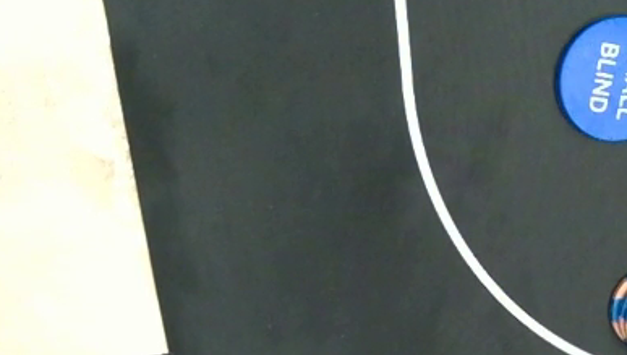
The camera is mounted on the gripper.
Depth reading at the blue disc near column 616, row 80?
Approximately 267 millimeters
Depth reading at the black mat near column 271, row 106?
Approximately 278 millimeters
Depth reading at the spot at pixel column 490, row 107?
Approximately 275 millimeters
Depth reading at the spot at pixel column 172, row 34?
Approximately 275 millimeters
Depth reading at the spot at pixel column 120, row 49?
Approximately 277 millimeters
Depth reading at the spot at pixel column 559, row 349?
Approximately 289 millimeters
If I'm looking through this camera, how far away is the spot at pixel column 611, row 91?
Approximately 268 millimeters
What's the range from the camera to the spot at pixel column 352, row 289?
Approximately 288 millimeters
